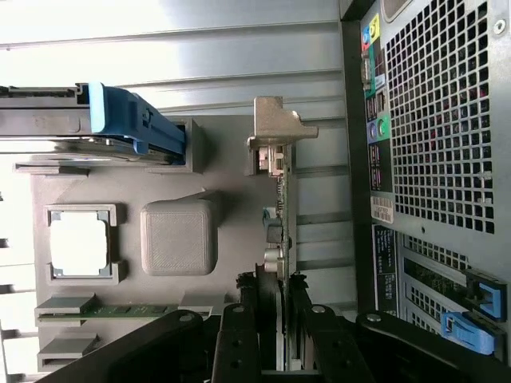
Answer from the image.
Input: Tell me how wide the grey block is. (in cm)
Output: 2.9 centimetres.
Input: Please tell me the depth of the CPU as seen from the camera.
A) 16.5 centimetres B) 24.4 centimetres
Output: B
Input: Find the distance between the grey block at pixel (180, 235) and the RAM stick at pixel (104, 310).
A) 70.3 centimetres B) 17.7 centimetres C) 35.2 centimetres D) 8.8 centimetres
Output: B
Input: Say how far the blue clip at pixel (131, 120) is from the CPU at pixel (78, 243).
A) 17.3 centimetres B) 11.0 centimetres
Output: A
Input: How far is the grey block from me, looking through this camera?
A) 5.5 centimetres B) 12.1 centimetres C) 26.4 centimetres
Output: B
